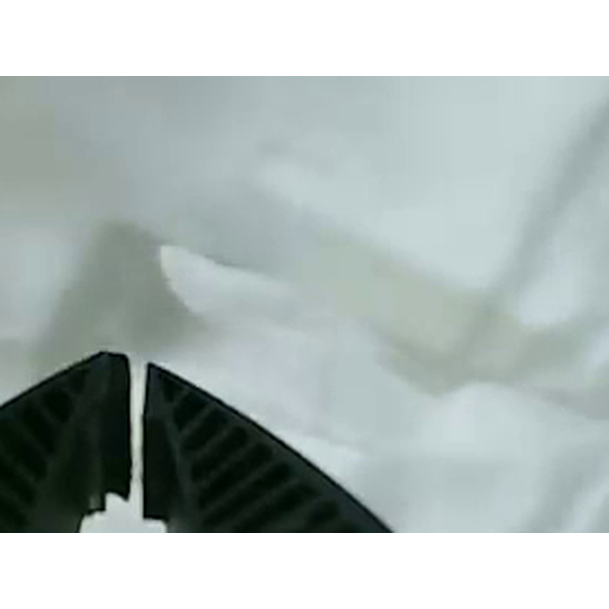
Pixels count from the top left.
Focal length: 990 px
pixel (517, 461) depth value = 0.201m
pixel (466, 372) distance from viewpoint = 0.194m
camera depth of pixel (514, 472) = 0.202m
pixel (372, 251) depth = 0.184m
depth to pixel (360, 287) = 0.186m
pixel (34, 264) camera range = 0.175m
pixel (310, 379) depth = 0.189m
